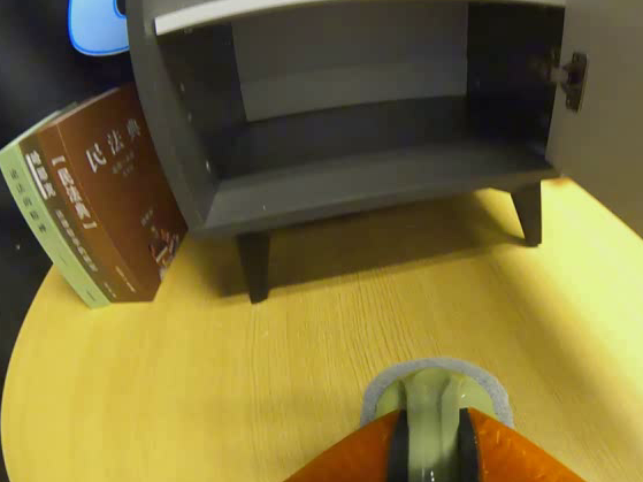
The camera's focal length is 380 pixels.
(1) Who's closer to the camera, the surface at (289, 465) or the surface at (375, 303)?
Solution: surface at (289, 465)
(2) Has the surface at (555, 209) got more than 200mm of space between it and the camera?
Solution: yes
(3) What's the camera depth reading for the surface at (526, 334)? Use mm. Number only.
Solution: 293
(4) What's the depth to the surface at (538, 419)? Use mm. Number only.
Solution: 224
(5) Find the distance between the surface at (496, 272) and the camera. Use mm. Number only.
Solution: 363
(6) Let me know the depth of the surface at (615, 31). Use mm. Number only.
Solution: 159
